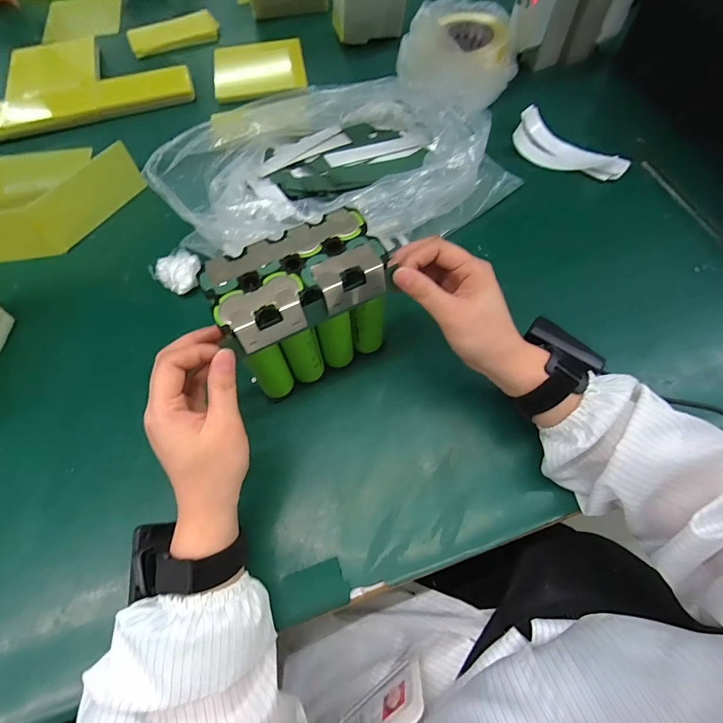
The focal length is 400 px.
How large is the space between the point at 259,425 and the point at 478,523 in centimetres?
22.3

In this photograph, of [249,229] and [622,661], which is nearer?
[622,661]

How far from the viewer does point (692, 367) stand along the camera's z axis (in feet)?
1.357

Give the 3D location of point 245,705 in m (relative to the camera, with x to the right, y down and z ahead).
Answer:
(-0.078, 0.231, 0.268)

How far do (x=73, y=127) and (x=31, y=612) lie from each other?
66.9 centimetres

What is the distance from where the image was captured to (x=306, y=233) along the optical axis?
0.315 metres

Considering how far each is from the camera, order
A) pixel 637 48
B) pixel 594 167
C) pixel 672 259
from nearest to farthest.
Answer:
pixel 672 259 → pixel 594 167 → pixel 637 48

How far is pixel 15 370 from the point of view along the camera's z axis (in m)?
0.438

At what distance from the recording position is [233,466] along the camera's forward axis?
0.942ft

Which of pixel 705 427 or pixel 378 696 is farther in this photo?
pixel 378 696

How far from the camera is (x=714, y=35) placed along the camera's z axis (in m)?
0.589

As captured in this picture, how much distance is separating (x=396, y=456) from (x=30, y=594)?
33.4 centimetres

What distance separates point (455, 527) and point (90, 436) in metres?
0.363

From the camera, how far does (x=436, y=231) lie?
0.486 metres

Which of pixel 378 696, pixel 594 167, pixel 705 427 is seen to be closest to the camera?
pixel 705 427

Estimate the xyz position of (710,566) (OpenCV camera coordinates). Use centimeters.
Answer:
(25.9, 15.2, 29.6)

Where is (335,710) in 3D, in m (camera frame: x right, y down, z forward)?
(-0.025, 0.338, 0.384)

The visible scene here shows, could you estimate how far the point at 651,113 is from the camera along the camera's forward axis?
71.5 cm

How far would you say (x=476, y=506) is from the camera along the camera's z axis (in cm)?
35.1

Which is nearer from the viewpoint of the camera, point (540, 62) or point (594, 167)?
point (594, 167)

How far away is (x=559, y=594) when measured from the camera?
1.182 feet

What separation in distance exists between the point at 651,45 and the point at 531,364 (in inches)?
29.80

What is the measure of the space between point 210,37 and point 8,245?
1.665ft
